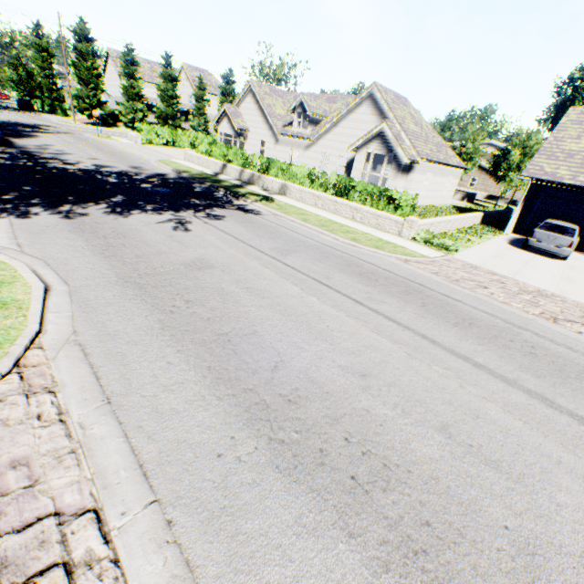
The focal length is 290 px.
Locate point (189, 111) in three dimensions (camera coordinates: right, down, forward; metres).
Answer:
(-21.03, -36.92, 59.81)

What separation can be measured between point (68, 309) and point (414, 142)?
23.4 metres

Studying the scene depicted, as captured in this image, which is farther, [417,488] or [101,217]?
[101,217]

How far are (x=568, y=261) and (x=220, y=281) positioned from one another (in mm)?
17443

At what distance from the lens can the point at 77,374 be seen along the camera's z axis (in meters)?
3.68

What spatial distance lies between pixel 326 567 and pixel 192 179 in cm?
1890

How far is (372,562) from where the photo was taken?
2.48m

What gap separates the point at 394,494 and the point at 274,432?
1.41 metres

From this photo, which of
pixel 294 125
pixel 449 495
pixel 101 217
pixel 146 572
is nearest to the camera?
pixel 146 572

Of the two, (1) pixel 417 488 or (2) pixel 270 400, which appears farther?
(2) pixel 270 400

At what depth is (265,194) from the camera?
16500mm

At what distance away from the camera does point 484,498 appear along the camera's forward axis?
10.3 ft

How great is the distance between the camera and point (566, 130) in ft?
58.4

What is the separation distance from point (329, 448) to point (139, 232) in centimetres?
780

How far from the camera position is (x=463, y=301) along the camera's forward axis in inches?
308

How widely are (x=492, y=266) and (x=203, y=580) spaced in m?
12.9

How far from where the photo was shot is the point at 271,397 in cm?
387

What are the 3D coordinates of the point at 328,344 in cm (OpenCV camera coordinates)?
(65, 92, 514)

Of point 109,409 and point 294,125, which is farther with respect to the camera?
point 294,125

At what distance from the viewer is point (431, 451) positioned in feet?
11.7

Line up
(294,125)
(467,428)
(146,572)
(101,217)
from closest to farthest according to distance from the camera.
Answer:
(146,572) < (467,428) < (101,217) < (294,125)

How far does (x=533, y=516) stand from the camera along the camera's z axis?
3059mm

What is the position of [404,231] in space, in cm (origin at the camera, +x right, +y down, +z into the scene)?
(491, -264, 1273)
